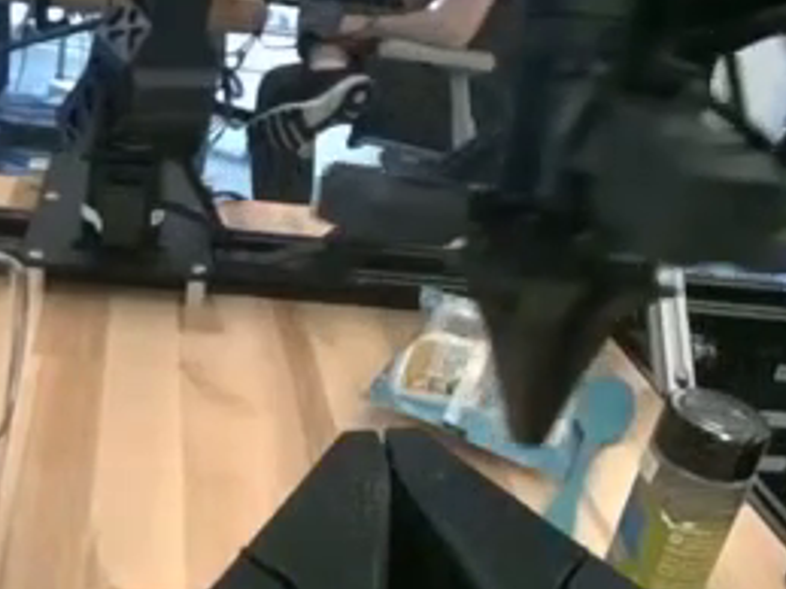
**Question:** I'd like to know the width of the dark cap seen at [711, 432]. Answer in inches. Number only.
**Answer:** 1.6

